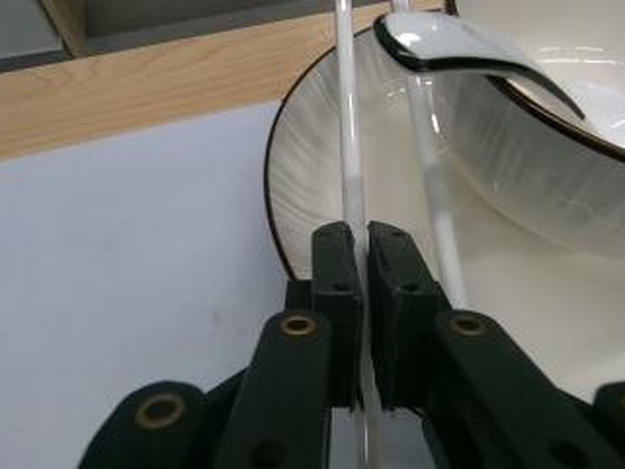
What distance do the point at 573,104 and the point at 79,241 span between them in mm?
165

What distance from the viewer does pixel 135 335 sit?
0.452ft

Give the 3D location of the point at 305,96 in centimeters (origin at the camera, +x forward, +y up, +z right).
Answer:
(15.4, 5.0, -0.2)

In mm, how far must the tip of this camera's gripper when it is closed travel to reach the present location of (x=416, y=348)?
42

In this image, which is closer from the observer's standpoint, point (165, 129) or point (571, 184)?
point (571, 184)

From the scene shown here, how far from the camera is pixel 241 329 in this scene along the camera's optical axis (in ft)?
0.454

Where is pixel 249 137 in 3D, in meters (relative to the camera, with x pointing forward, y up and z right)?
(0.184, 0.042, -0.027)

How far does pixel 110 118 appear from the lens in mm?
223

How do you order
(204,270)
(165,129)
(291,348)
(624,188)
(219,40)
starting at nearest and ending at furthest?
(291,348) → (624,188) → (204,270) → (165,129) → (219,40)

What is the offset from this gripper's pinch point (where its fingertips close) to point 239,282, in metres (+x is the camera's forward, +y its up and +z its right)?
(0.034, -0.009, -0.036)

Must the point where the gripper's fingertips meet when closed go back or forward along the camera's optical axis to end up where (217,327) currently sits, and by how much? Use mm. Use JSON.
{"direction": "forward", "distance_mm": 25}

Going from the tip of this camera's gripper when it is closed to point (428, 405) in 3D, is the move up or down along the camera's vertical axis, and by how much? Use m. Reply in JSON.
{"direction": "down", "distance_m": 0.023}

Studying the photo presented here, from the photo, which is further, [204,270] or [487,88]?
[204,270]

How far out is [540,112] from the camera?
0.283 ft

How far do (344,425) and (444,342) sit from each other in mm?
51

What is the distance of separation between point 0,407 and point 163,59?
197 millimetres

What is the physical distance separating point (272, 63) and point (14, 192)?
147mm

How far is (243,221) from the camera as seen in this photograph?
16.1 cm

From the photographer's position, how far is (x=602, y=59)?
0.472 ft

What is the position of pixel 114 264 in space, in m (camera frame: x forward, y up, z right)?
(0.152, -0.011, -0.071)

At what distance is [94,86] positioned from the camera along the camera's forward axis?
237 mm

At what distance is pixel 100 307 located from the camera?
0.469 ft

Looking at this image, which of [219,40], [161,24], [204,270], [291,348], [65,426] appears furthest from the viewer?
[161,24]

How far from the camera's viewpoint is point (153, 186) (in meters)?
0.171

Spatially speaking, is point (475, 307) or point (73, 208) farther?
point (73, 208)

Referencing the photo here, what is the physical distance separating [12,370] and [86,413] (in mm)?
30

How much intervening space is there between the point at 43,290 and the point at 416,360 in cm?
13.3
